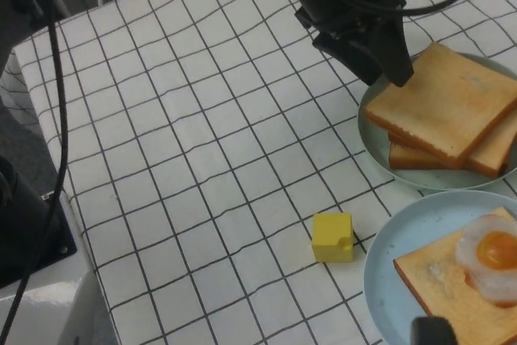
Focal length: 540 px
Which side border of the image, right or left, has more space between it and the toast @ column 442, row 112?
left

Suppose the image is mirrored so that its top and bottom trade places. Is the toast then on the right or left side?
right

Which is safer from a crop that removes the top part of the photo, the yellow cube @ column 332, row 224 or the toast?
the yellow cube

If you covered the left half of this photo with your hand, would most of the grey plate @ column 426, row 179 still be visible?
yes

